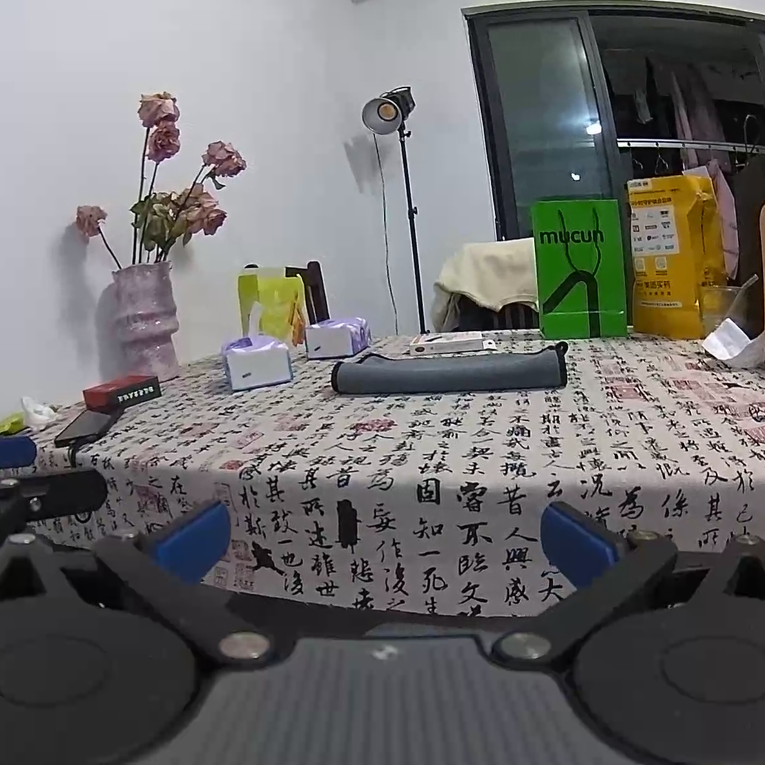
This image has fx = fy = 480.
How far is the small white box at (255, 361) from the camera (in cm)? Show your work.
True size ≈ 10.2 cm
Opposite edges: (224, 367), (289, 355)
Size in pixels = √((289 - 224)² + (367 - 355)²) = 66 px
Depth = focal length × true size / size in pixels = 480 × 10.2 / 66 = 74.2 cm
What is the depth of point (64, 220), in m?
0.727
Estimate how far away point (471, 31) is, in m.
1.991
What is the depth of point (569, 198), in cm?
217.2
